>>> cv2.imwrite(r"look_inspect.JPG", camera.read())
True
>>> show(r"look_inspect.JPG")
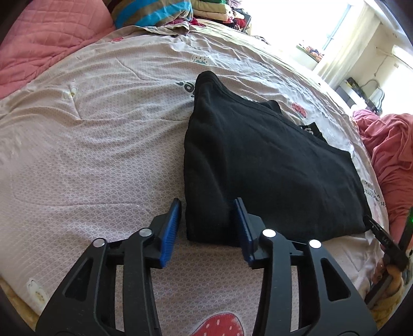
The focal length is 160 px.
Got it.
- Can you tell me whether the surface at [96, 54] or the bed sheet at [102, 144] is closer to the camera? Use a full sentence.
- Of the surface at [96, 54] and the bed sheet at [102, 144], the one in front from the camera's view is the bed sheet at [102, 144].
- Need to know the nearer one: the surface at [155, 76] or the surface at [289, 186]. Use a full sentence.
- Weighing the surface at [155, 76] against the surface at [289, 186] for camera distance, the nearer is the surface at [289, 186].
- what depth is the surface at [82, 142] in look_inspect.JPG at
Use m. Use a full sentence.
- The camera depth at the surface at [82, 142] in look_inspect.JPG is 0.130 m.
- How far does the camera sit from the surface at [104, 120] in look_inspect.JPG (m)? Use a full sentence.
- The image puts the surface at [104, 120] in look_inspect.JPG at a depth of 0.155 m.
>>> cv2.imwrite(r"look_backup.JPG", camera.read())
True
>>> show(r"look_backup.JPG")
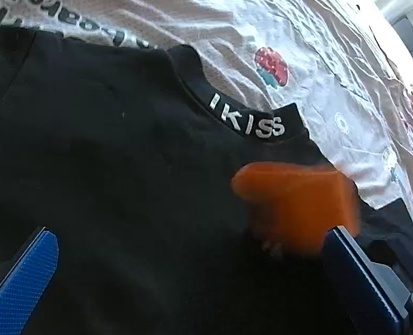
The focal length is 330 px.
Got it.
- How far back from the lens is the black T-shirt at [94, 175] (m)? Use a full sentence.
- In camera coordinates, the black T-shirt at [94, 175] has a depth of 0.176 m.
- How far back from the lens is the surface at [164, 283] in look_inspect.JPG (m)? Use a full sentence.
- Seen from the camera, the surface at [164, 283] in look_inspect.JPG lies at a depth of 0.090 m.
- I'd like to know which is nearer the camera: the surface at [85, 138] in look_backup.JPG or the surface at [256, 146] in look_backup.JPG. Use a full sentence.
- Of the surface at [85, 138] in look_backup.JPG and the surface at [256, 146] in look_backup.JPG, the lower depth value goes to the surface at [85, 138] in look_backup.JPG.
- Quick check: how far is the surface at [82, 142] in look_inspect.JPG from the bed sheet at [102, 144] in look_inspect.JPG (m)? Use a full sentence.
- From the surface at [82, 142] in look_inspect.JPG to the bed sheet at [102, 144] in look_inspect.JPG it is 0.026 m.
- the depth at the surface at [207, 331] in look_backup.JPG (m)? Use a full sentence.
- As far as I can tell, the surface at [207, 331] in look_backup.JPG is 0.177 m from the camera.
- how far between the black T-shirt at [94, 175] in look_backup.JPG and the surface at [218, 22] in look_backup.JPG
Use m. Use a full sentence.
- The black T-shirt at [94, 175] in look_backup.JPG and the surface at [218, 22] in look_backup.JPG sit about 0.251 m from each other.
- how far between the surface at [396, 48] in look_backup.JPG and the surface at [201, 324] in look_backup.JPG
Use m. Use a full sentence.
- The distance of the surface at [396, 48] in look_backup.JPG from the surface at [201, 324] in look_backup.JPG is about 1.513 m.
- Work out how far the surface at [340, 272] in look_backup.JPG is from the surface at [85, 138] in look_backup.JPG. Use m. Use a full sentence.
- From the surface at [340, 272] in look_backup.JPG to the surface at [85, 138] in look_backup.JPG it is 0.150 m.
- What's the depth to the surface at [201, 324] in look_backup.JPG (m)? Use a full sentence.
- The camera's distance to the surface at [201, 324] in look_backup.JPG comes out to 0.179 m.
